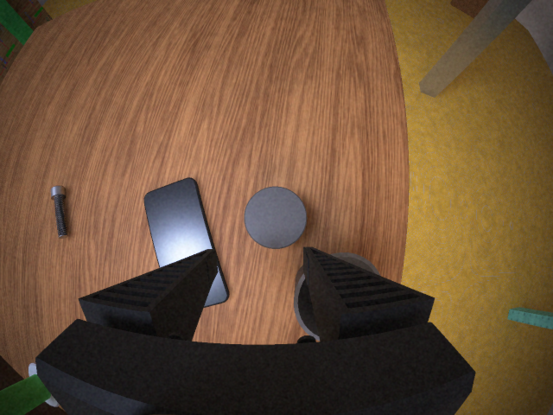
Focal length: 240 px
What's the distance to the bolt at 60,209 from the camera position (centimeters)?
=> approximately 23.4 cm
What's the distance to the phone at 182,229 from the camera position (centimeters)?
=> approximately 24.4 cm
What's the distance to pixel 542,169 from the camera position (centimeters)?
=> approximately 122.3 cm
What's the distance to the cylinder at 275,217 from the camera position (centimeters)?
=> approximately 21.0 cm
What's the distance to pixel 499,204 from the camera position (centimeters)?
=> approximately 114.2 cm
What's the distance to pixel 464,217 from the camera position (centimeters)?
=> approximately 111.7 cm
